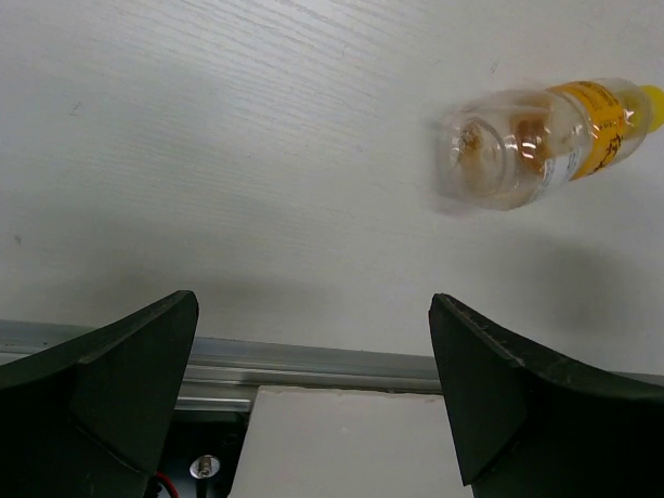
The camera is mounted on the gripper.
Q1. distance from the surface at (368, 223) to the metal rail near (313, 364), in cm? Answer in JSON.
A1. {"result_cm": 10.8}

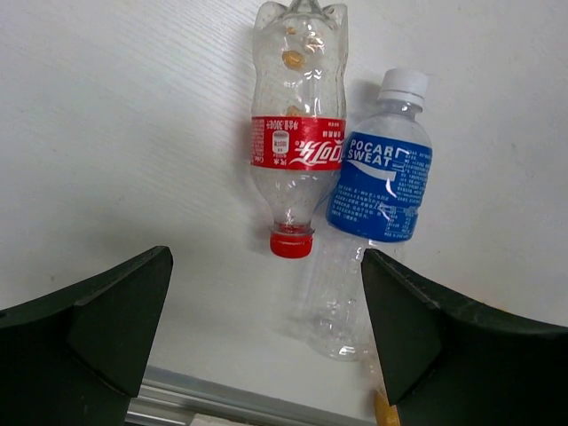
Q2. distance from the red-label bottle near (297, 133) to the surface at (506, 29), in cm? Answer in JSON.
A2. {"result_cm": 22.2}

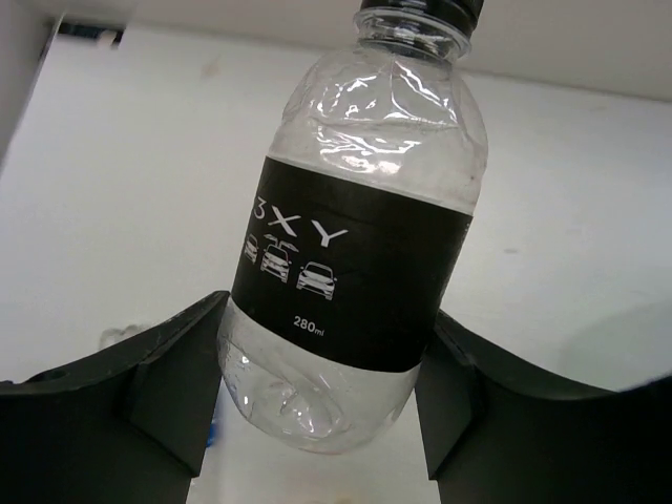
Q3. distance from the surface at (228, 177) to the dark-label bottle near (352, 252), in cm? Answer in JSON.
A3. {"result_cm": 49.7}

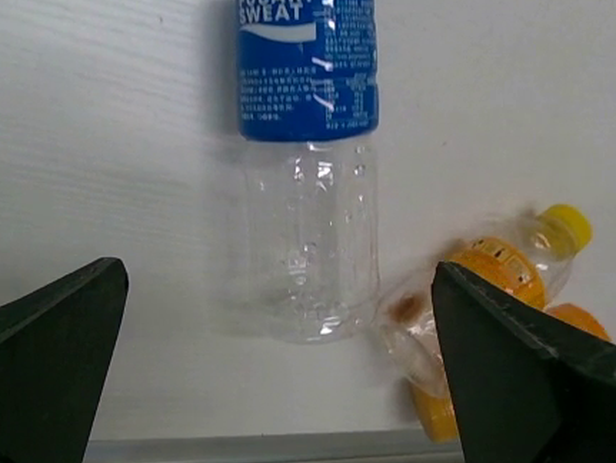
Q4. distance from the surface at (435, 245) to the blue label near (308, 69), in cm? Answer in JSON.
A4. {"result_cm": 16.2}

